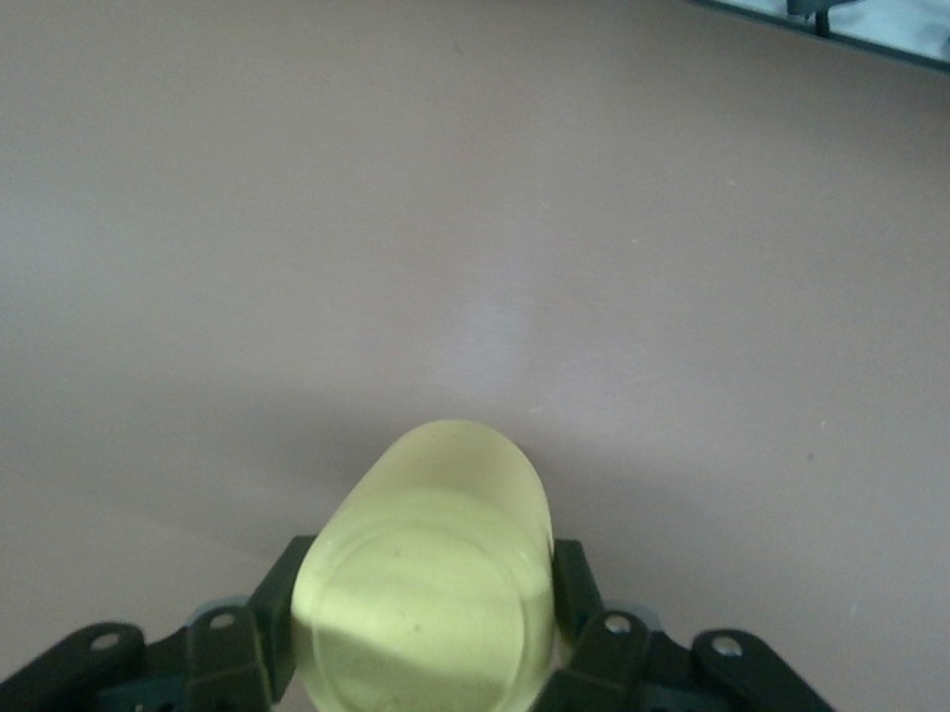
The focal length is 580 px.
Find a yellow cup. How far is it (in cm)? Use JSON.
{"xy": [423, 597], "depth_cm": 11.6}
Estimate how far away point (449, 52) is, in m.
0.284
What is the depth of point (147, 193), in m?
0.282
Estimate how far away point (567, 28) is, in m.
0.283
